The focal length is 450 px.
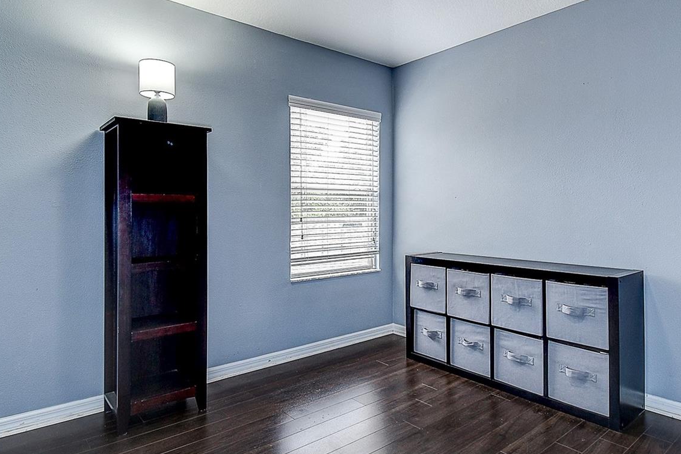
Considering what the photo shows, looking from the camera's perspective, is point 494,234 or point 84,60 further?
point 494,234

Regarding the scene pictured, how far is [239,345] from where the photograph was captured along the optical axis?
330cm

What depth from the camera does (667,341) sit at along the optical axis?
254 centimetres

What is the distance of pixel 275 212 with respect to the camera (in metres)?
3.47

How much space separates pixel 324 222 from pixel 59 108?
200 centimetres

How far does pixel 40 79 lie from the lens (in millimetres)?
2545

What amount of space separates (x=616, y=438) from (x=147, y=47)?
3.51 m

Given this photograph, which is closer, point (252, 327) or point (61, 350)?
point (61, 350)

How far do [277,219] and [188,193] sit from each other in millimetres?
886

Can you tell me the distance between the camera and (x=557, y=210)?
304cm

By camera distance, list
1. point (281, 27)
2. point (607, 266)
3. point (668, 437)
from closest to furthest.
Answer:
point (668, 437) < point (607, 266) < point (281, 27)

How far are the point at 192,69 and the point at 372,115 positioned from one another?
1.64 meters

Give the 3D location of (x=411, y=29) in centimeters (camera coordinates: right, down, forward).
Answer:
(54, -150, 332)

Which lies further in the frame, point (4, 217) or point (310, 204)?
point (310, 204)

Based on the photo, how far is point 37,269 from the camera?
258 cm

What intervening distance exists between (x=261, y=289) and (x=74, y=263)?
123cm

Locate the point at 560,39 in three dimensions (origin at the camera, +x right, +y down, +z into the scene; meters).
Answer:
(1.51, -1.29, 2.97)

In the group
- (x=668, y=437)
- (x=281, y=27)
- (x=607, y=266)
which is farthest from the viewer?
(x=281, y=27)

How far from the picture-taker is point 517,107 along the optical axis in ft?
10.6

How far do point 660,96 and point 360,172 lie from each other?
2.29 m

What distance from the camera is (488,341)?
9.80ft

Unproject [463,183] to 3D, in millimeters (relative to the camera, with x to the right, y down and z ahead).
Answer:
(1014, -365, 3641)

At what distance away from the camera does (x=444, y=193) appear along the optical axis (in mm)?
3800
